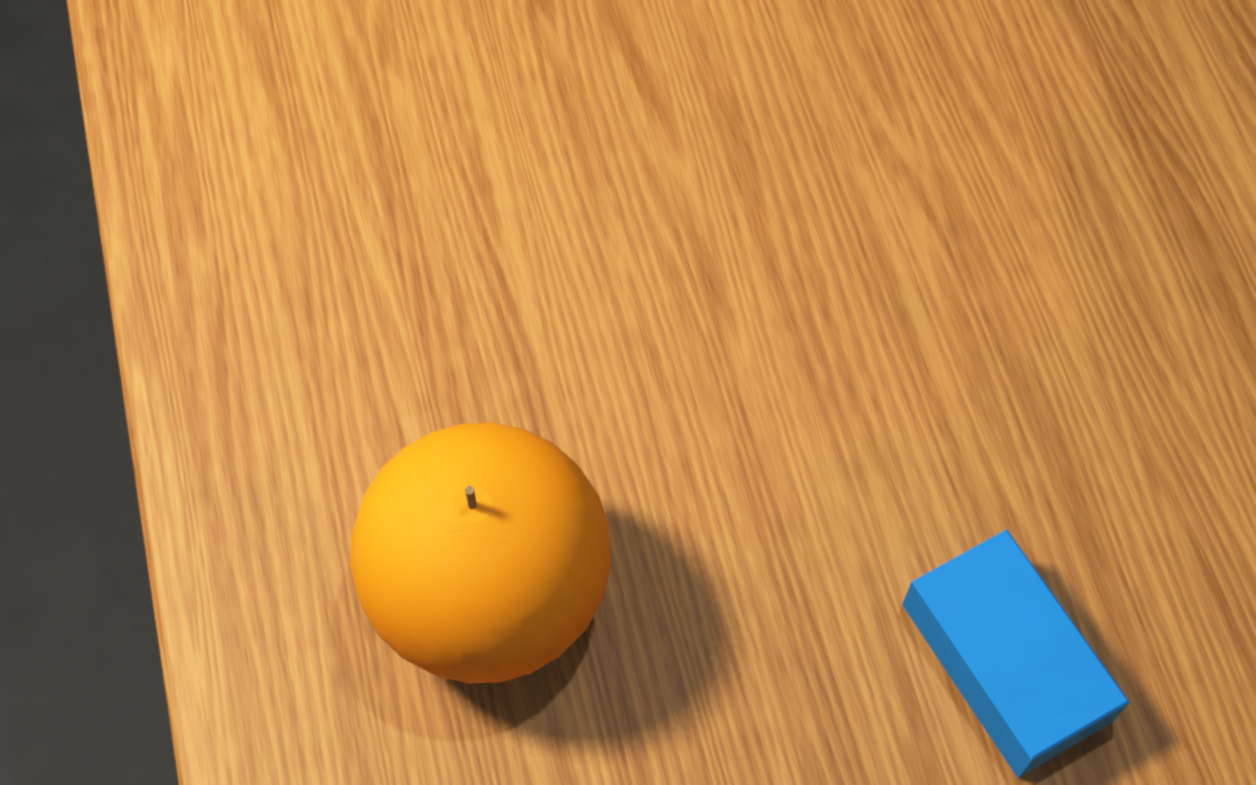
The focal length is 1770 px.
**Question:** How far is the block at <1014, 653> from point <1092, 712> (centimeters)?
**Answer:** Approximately 2.7 centimeters

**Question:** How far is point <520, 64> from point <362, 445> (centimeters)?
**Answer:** Approximately 15.8 centimeters

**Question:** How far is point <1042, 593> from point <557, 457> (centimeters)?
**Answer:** Approximately 14.9 centimeters

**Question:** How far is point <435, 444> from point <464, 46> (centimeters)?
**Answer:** Approximately 19.8 centimeters

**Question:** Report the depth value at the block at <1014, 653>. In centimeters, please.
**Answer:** Approximately 51.3 centimeters

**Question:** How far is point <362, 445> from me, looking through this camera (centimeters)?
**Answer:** Approximately 56.6 centimeters

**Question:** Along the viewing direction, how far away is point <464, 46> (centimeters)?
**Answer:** Approximately 63.7 centimeters

